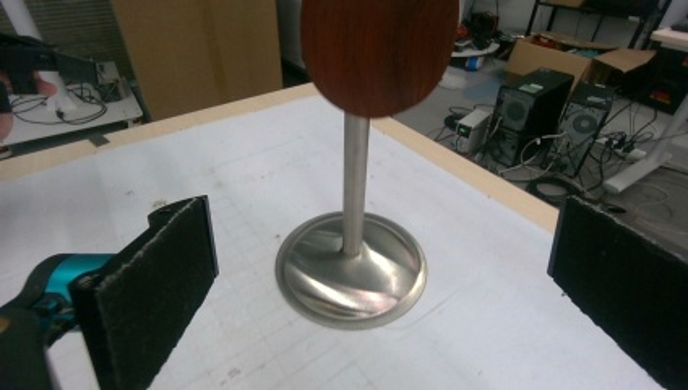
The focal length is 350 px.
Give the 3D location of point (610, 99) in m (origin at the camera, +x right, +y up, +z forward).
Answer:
(1.133, 0.406, 1.476)

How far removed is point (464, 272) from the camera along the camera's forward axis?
341 millimetres

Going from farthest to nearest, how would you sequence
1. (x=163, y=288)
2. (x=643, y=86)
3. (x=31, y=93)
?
(x=643, y=86) > (x=31, y=93) > (x=163, y=288)

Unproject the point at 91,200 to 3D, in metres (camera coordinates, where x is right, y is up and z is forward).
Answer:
(-0.307, -0.006, 0.428)

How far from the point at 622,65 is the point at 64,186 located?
2.62 meters

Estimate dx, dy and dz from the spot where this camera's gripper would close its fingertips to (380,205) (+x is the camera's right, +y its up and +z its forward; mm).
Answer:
(36, -3, 310)

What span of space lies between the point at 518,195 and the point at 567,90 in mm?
1551

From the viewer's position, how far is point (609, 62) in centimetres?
206.4

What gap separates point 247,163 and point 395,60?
35.9 centimetres

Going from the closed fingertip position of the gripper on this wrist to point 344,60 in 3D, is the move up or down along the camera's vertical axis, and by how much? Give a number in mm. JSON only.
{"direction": "up", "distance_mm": 74}

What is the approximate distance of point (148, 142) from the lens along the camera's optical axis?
0.54 metres

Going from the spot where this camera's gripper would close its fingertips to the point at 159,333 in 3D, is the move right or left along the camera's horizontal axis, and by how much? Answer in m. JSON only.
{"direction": "left", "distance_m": 0.045}

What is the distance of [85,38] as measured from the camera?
212.8 cm

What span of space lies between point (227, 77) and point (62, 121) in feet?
2.90

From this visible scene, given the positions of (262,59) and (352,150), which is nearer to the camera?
(352,150)

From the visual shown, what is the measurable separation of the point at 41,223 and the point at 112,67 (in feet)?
7.05

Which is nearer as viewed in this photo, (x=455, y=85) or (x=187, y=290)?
(x=187, y=290)

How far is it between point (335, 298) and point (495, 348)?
136 millimetres

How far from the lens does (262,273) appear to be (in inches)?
13.35

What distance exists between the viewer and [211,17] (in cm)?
176.5

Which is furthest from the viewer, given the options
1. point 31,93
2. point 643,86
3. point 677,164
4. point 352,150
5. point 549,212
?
point 643,86

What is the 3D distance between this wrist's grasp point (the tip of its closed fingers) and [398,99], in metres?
0.10

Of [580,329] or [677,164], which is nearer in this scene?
[580,329]

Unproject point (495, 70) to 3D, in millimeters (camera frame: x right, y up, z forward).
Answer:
(1250, 1023, 2865)

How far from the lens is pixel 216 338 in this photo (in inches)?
11.21

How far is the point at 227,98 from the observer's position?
2045 mm

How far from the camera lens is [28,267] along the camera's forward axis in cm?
34.5
